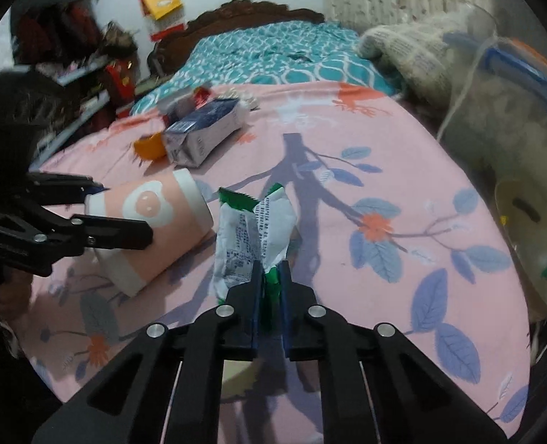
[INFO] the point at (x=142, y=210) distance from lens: 125 mm
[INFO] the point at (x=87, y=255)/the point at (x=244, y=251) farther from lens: the point at (x=87, y=255)
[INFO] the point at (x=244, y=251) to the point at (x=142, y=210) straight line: 71 mm
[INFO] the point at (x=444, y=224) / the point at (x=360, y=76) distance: 559 mm
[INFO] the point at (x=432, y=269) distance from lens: 126 mm
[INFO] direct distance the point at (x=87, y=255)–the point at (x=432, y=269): 310 mm
